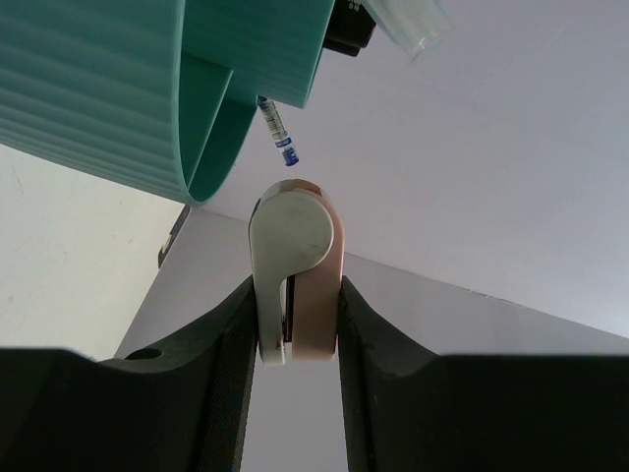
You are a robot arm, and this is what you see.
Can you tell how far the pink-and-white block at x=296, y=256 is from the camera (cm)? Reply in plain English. The pink-and-white block at x=296, y=256 has a depth from the camera of 11.9 cm.
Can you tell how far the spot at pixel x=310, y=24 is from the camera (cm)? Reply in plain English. The spot at pixel x=310, y=24 has a depth from the camera of 10.8 cm.
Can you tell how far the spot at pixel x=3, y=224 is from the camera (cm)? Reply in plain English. The spot at pixel x=3, y=224 has a depth from the camera of 18.1 cm.
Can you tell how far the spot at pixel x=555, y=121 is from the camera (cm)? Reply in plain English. The spot at pixel x=555, y=121 has a depth from the camera of 43.1 cm.
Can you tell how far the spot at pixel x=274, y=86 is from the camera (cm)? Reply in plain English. The spot at pixel x=274, y=86 has a depth from the camera of 13.1 cm.
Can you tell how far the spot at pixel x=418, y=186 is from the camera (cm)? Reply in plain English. The spot at pixel x=418, y=186 has a depth from the camera of 52.4 cm.
